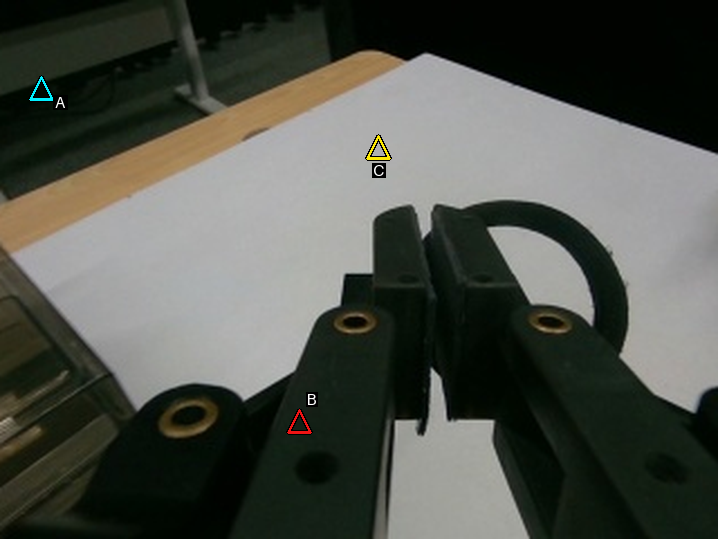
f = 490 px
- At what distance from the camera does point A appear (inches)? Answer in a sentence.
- The depth of point A is 74.4 inches.
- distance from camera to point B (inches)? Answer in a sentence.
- The photo places point B at a depth of 2.3 inches.
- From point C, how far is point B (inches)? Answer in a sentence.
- Measured point to point, point C and point B are 16.9 inches apart.
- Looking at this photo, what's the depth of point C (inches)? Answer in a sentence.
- Point C sits 18.3 inches from the camera.
